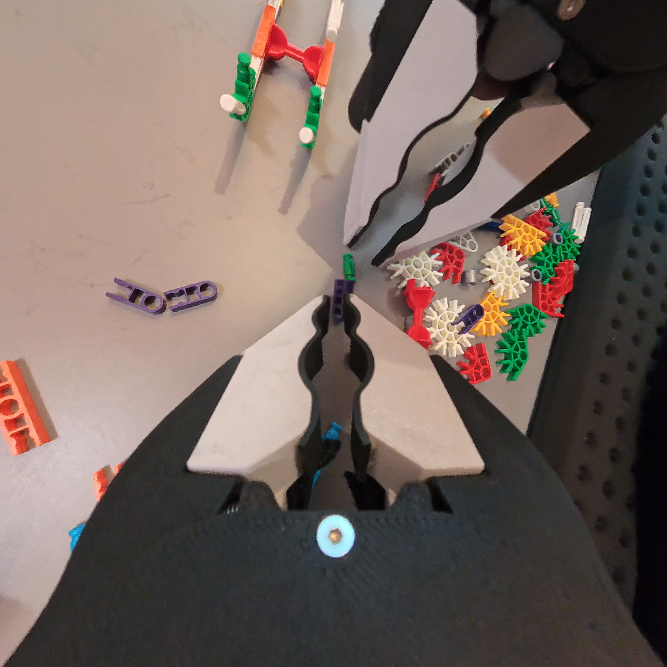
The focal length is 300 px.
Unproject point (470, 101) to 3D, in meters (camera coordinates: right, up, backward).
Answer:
(0.107, 0.181, -0.227)

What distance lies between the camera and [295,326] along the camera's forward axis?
109 millimetres

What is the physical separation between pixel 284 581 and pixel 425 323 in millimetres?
166

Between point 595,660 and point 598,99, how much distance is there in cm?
13.8

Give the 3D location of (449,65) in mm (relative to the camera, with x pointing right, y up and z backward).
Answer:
(39, 89, -97)

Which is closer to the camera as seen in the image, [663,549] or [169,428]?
[169,428]

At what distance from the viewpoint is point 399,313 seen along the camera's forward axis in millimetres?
186

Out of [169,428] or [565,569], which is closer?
[565,569]

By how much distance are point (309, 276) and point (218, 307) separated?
0.052 metres

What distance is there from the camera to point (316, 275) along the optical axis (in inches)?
6.85

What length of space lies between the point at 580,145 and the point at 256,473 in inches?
5.71

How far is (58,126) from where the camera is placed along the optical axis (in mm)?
145

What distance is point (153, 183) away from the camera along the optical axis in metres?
0.154

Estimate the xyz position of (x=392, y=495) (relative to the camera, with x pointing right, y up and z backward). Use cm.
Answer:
(1.5, -4.0, -7.4)

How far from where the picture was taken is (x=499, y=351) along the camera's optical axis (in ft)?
0.658

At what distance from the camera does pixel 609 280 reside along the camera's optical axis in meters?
0.216

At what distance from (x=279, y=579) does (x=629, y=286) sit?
300 millimetres

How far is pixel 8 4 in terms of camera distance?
0.145 m

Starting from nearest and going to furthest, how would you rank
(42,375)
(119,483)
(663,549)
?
(119,483), (42,375), (663,549)

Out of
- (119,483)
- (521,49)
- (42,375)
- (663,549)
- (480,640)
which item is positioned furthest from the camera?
(663,549)

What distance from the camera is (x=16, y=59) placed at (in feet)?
0.471

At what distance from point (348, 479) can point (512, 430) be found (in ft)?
0.371

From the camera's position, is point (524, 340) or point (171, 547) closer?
point (171, 547)
